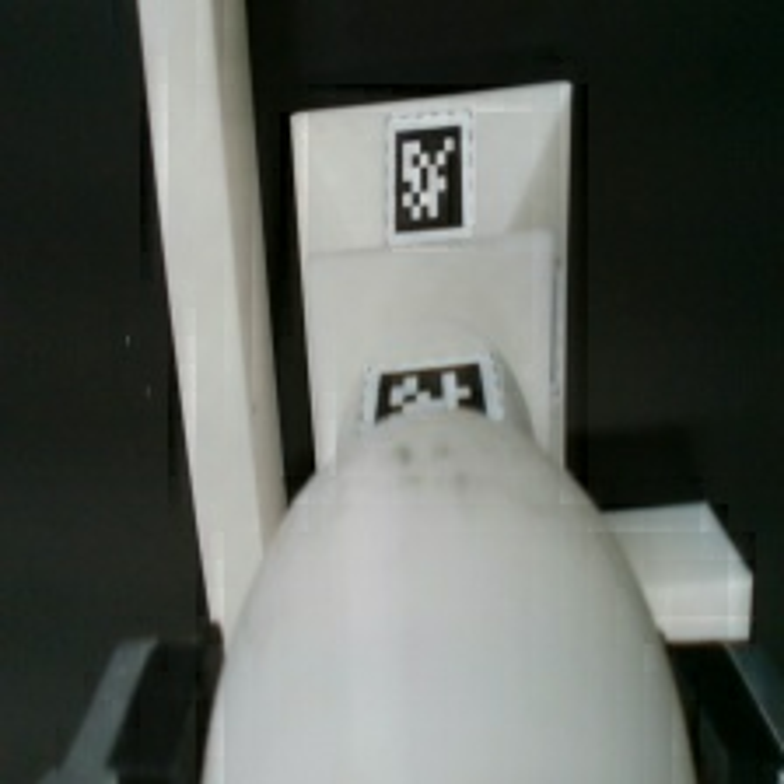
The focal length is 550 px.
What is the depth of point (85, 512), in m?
0.217
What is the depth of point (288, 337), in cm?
20.0
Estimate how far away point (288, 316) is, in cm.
19.9
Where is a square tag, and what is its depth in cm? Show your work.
Pixel: (428, 155)
Edge pixels: (390, 178), (470, 178)
Span in pixels = 470 − 390 = 80 px
Physical span ≈ 2.5 cm
Distance from the camera = focal length × physical span / span in pixels = 550 × 2.5 / 80 = 17.2 cm
